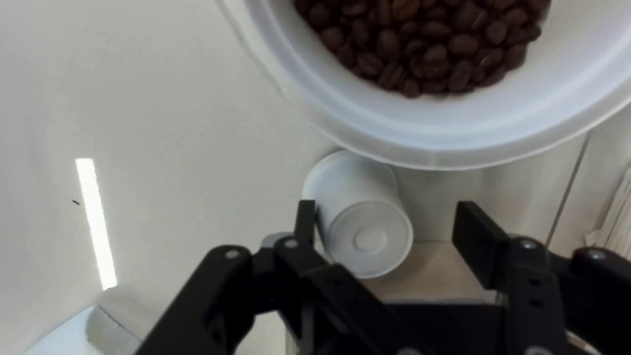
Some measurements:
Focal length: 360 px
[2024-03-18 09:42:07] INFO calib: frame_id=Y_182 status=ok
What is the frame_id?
Y_182
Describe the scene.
A black two-fingered gripper is positioned around a small white cylindrical object on a pale surface. Above it is a white bowl holding dark brown coffee beans. A bright strip of light reflects off the surface on the left.
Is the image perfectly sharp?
No, it's a bit blurry.
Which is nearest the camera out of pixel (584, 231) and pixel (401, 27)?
Pixel (401, 27)
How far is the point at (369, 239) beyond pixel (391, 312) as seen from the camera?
6.7 centimeters
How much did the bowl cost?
The photo can't show that.
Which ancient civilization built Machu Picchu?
The Inca.
